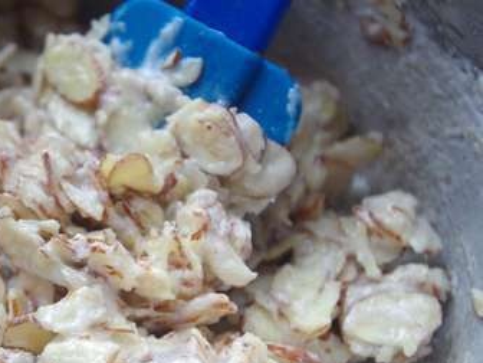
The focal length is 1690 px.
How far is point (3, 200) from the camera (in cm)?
41.5
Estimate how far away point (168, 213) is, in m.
0.420
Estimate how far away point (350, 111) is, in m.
0.455
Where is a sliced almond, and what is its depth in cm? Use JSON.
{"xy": [74, 72], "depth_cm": 44.0}
